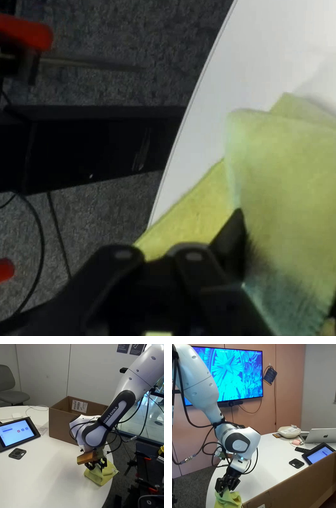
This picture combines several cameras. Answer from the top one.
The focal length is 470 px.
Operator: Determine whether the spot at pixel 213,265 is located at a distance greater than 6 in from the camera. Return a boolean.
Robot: False
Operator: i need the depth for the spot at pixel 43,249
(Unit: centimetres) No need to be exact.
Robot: 144 cm
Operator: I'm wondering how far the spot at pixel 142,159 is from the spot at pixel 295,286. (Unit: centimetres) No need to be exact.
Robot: 48 cm
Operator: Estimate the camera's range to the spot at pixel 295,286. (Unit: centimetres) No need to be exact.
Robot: 14 cm
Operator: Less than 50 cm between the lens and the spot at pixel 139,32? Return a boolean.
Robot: False
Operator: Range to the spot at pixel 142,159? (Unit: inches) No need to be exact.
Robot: 24 in
